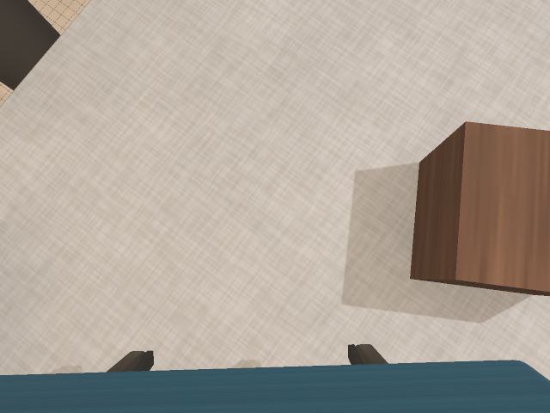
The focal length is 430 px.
[request] Please determine how far apart the point at [155, 15] and the point at [545, 216] are. (Unit: centimeters) Digits only.
[reply] 21.6
[request] i need the depth for the point at [155, 15]
(Unit: centimeters) Digits only.
[reply] 24.3
[request] How far away does the point at [144, 280] sit from the point where this was shot? (Unit: centimeters) Digits only.
[reply] 21.9
[request] Depth reading at the cube at [485, 210]? (Unit: centimeters) Digits only.
[reply] 16.0
[request] Could you estimate how far the point at [462, 76] is from the camera? (Unit: centimeters) Digits only.
[reply] 23.1
[request] What depth does the camera see the point at [545, 216] at? (Unit: centimeters) Digits only.
[reply] 15.9
[request] Which is closer: the point at [478, 396], the point at [22, 181]?
[reply] point at [478, 396]
